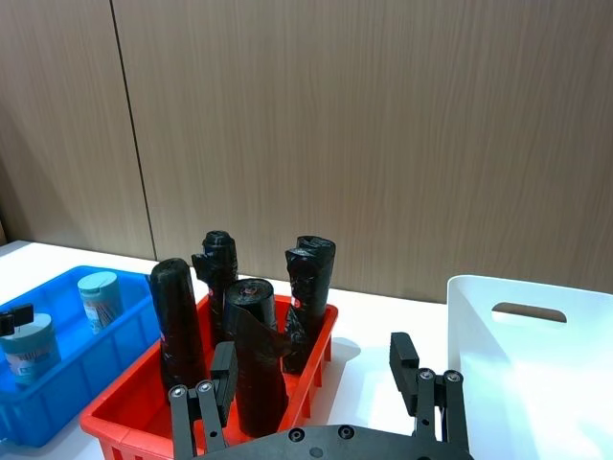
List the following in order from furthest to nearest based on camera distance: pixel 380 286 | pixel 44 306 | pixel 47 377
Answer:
1. pixel 380 286
2. pixel 44 306
3. pixel 47 377

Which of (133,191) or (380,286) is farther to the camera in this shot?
(133,191)

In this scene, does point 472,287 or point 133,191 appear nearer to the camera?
point 472,287

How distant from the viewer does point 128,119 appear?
2.177 ft

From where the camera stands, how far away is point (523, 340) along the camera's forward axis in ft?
1.49

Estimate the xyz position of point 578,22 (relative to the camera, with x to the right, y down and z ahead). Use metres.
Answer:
(0.313, -0.238, 0.428)

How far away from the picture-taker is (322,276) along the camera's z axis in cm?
42.6

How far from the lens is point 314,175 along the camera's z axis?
0.60 metres

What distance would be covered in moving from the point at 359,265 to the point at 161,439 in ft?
1.33

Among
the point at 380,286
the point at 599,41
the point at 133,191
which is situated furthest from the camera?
the point at 133,191

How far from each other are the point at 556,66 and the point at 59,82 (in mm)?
785

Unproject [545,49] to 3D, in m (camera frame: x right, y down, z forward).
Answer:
(0.288, -0.217, 0.447)

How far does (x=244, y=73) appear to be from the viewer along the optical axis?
1.881 feet

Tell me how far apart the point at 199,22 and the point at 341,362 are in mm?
534

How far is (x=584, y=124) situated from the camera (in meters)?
0.46

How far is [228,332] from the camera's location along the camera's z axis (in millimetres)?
332

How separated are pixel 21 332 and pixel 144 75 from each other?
433mm

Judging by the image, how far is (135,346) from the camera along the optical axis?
47.8 cm

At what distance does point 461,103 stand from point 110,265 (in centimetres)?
67.8

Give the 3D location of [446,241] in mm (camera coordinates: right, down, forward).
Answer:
(216, 17, 571)

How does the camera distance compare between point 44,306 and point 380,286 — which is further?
point 380,286

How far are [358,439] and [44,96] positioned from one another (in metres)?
0.84

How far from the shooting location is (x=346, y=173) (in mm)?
581
